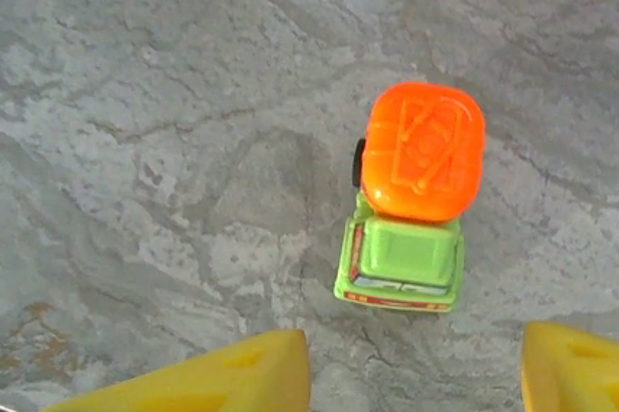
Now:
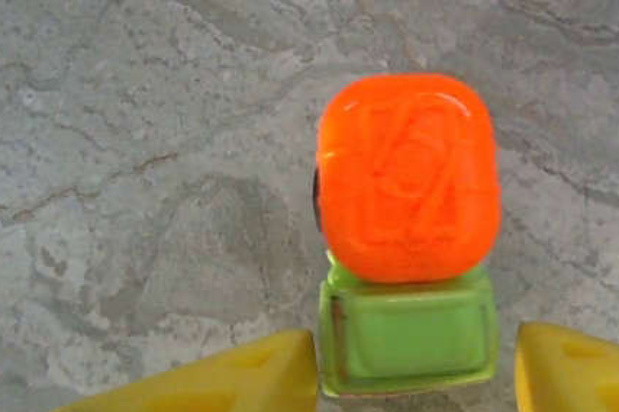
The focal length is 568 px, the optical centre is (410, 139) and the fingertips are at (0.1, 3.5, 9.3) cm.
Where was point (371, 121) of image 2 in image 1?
[407, 109]
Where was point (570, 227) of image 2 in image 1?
[532, 198]
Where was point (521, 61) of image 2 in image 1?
[512, 78]
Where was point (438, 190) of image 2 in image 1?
[441, 161]
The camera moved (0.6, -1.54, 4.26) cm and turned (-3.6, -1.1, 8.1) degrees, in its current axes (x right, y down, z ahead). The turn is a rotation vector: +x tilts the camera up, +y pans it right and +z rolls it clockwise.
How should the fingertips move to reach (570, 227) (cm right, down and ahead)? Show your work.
Same point in image 1: (532, 198)
Lens distortion: small
Without the rotation = (532, 198) rotated by (3.6, 1.1, -8.1) degrees = (548, 144)
Disparity in y = 144 − 227 = -83 px
Pixels from centre = 144 − 139 = 5 px
Depth = (focal length × move down − pixels from centre × move ahead) ÷ disparity = (568 × (-1.54) − 5 × 4.26) ÷ (-83) = (-874.72 − 21.3) ÷ (-83) = -896.02 ÷ (-83) = 10.8 cm
Right of the camera = (x − centre x) × depth ÷ focal length = (570 − 410) × 10.8 ÷ 568 = 3.0 cm
Down from the camera = (y − centre y) × depth ÷ focal length = (227 − 139) × 10.8 ÷ 568 = 1.7 cm
From the fingertips = (right, down, depth) − fingertips = (3.0, 1.7, 10.8) − (0.1, 3.5, 9.3) = (2.9, -1.8, 1.5) cm
Between the fingers? no
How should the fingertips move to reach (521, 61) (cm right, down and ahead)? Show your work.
Same point in image 1: (512, 78)
Lens distortion: small
Without the rotation = (512, 78) rotated by (3.6, 1.1, -8.1) degrees = (512, 27)
Disparity in y = 27 − 61 = -34 px
Pixels from centre = 27 − 139 = -112 px
Depth = (focal length × move down − pixels from centre × move ahead) ÷ disparity = (568 × (-1.54) − (-112) × 4.26) ÷ (-34) = (-874.72 − (-477.12)) ÷ (-34) = -397.6 ÷ (-34) = 11.7 cm
Right of the camera = (x − centre x) × depth ÷ focal length = (521 − 410) × 11.7 ÷ 568 = 2.3 cm
Down from the camera = (y − centre y) × depth ÷ focal length = (61 − 139) × 11.7 ÷ 568 = -1.6 cm
From the fingertips = (right, down, depth) − fingertips = (2.3, -1.6, 11.7) − (0.1, 3.5, 9.3) = (2.2, -5.1, 2.4) cm
Between the fingers? no
